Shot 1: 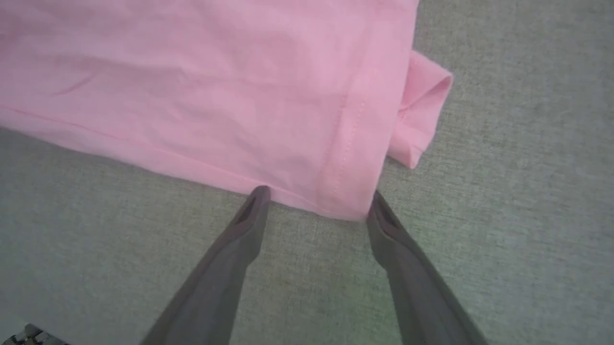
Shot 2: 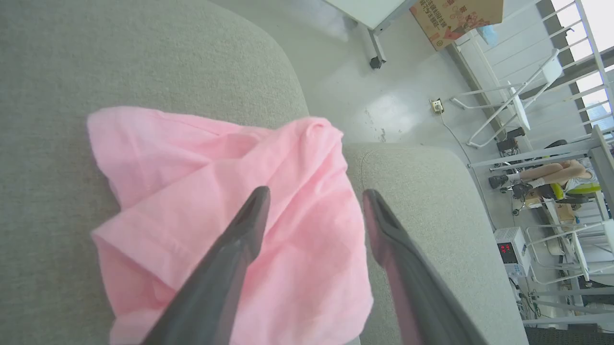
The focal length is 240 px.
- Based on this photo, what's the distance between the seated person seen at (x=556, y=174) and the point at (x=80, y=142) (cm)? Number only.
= 320.3
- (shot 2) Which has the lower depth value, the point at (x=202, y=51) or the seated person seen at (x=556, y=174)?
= point at (x=202, y=51)
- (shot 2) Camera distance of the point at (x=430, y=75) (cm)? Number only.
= 182.3
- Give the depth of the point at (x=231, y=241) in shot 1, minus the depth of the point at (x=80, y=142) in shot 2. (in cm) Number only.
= -6.3
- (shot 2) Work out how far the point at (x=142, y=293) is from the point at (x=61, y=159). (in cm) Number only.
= 9.0
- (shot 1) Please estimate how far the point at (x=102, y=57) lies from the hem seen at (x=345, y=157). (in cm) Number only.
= 13.7
